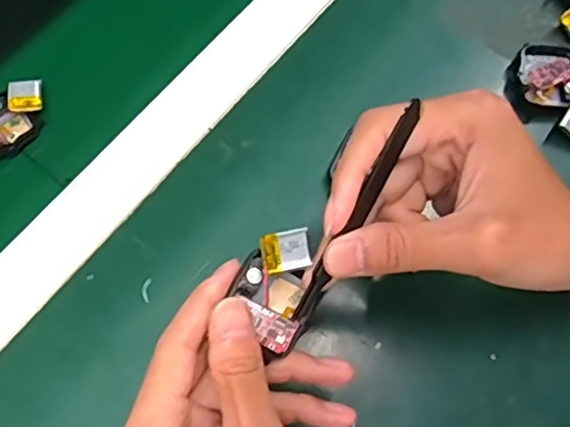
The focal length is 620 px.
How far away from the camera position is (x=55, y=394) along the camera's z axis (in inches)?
12.77

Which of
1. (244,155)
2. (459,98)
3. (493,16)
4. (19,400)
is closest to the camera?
(459,98)

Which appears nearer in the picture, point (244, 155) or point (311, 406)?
point (311, 406)

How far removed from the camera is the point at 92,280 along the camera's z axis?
34.4 centimetres

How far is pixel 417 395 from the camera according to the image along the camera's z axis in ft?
1.100

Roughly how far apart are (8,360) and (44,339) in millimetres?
22

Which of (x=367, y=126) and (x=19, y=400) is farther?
(x=19, y=400)

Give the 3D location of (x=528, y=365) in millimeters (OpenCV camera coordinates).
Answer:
(131, 82, 338)

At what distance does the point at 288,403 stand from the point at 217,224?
122mm

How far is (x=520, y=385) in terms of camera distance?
336 mm

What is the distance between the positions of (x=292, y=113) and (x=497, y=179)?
16.0 cm

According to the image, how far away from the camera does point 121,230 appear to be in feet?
1.166

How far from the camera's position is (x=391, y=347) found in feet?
1.122

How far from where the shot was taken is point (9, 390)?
1.065ft

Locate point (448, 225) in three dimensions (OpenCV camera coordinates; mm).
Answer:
(67, 5, 254)

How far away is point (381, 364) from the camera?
0.338 metres

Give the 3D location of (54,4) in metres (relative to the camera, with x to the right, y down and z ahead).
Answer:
(-0.394, -0.357, 1.038)

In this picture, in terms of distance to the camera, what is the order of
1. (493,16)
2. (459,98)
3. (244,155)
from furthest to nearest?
(493,16) > (244,155) > (459,98)

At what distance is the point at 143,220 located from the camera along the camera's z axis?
357 millimetres

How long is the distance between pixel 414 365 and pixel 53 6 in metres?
0.951

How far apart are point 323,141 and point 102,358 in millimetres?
181

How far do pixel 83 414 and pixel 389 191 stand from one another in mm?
196

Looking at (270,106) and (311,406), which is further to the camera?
(270,106)
